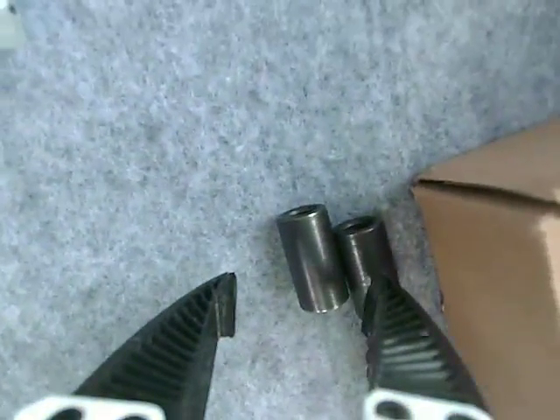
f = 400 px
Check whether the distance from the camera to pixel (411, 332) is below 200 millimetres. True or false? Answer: true
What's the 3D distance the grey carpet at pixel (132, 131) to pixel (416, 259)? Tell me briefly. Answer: Close to 117 millimetres.
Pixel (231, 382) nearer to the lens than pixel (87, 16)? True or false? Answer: false
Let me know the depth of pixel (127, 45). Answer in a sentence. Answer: It's 131 millimetres away.
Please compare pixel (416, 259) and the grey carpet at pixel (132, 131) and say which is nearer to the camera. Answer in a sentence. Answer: The grey carpet at pixel (132, 131) is nearer.
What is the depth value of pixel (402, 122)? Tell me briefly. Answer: Roughly 149 millimetres from the viewpoint.
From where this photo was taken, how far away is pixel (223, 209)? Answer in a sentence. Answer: Pixel (223, 209) sits about 144 millimetres away.
